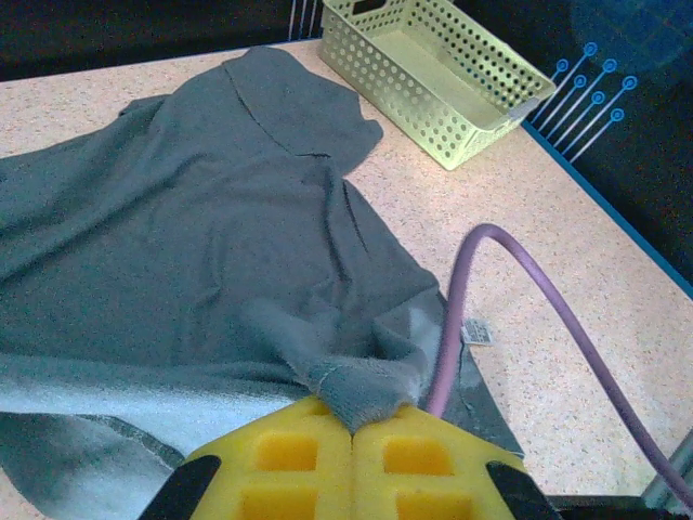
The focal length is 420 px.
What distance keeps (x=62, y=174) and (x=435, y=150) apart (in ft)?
1.389

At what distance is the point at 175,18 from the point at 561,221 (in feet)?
1.867

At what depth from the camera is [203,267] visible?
0.404m

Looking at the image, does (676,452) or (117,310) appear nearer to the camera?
(117,310)

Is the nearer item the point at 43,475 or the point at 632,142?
the point at 43,475

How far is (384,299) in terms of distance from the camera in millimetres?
426

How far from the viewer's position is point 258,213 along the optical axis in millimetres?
452

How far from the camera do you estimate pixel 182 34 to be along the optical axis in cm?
54.7

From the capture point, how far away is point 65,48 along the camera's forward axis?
48.2cm

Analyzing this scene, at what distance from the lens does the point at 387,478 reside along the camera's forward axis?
0.059 m

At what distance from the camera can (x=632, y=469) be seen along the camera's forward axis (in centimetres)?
40.6

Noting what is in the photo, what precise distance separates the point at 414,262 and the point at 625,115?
387 millimetres

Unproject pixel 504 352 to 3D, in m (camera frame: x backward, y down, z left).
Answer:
(-0.439, 0.097, -0.165)

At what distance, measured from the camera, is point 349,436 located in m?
0.071

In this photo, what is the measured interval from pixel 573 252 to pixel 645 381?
0.558ft

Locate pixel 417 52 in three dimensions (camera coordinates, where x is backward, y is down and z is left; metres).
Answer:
(-0.693, -0.342, -0.117)

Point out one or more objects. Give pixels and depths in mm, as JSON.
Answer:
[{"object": "white tag", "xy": [476, 332], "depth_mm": 443}, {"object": "basket", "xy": [433, 76], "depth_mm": 670}]

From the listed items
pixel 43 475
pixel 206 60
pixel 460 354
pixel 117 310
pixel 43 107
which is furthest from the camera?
pixel 206 60
